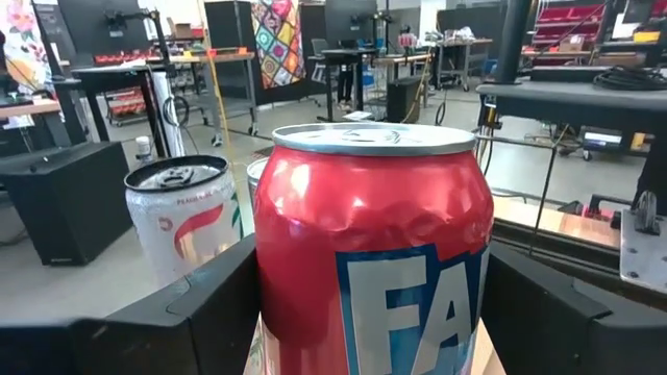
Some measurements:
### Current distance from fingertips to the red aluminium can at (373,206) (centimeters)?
4.7 cm.

